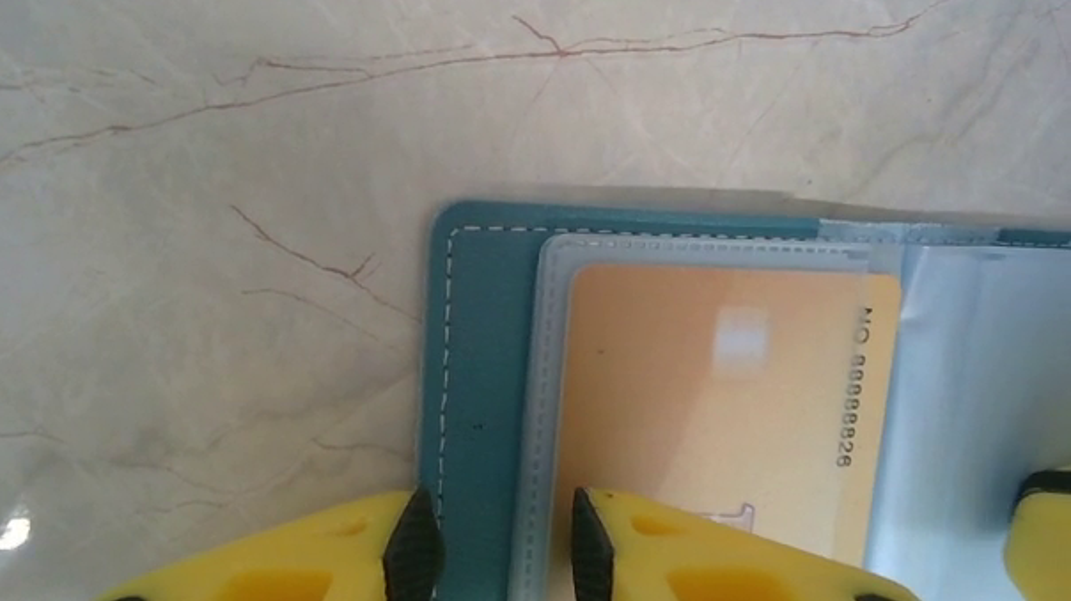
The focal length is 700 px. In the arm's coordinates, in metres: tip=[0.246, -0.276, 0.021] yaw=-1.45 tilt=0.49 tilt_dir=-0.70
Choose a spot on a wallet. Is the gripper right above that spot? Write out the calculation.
Wallet: at (477, 367)
Where the gripper would land: (491, 515)
Offset right in the picture: about -0.001 m
Offset up in the picture: about 0.021 m
Picture right, in the arm's axes = (cos(yaw), sin(yaw)) = (cos(-1.45), sin(-1.45)) = (0.121, -0.993)
Picture up, in the arm's axes = (-sin(yaw), cos(yaw)) = (0.993, 0.121)
Move = offset right * picture right + offset up * picture up = -0.001 * (0.121, -0.993) + 0.021 * (0.993, 0.121) = (0.021, 0.004) m
Target = tip + move = (0.246, -0.276) + (0.021, 0.004) = (0.267, -0.272) m
Length of the move = sqrt(0.021^2 + 0.004^2) = 0.021 m
Lined up (within 0.02 m)? 0.021 >= 0.02, so no
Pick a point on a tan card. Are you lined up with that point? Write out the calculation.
Tan card: at (717, 403)
Where the gripper would land: (491, 515)
Offset right in the picture: about 0.033 m
Offset up in the picture: about 0.014 m
Picture right, in the arm's axes = (cos(yaw), sin(yaw)) = (cos(-1.45), sin(-1.45)) = (0.121, -0.993)
Picture up, in the arm's axes = (-sin(yaw), cos(yaw)) = (0.993, 0.121)
Move = offset right * picture right + offset up * picture up = 0.033 * (0.121, -0.993) + 0.014 * (0.993, 0.121) = (0.018, -0.031) m
Target = tip + move = (0.246, -0.276) + (0.018, -0.031) = (0.264, -0.307) m
Length of the move = sqrt(0.018^2 + (-0.031)^2) = 0.036 m
Lined up (within 0.02 m)? 0.036 >= 0.02, so no
